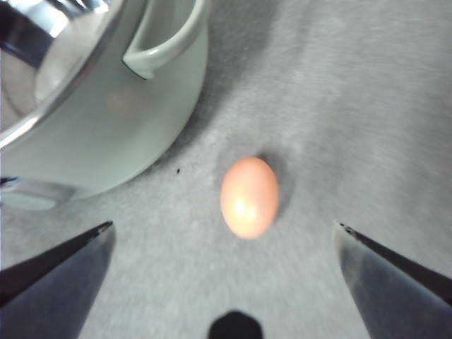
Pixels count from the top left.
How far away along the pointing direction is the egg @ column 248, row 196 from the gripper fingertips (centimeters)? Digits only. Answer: 8.6
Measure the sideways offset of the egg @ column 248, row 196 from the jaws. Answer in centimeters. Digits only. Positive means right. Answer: 1.2
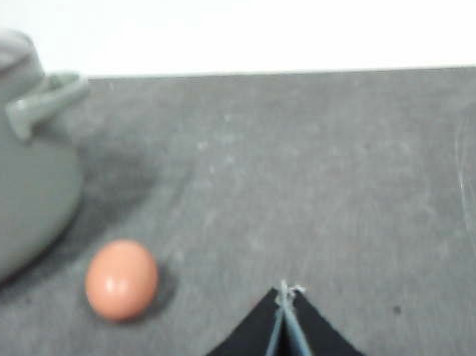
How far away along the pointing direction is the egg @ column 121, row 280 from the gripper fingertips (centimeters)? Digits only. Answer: 12.6
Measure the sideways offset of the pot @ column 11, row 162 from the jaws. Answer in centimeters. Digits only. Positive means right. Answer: -17.6
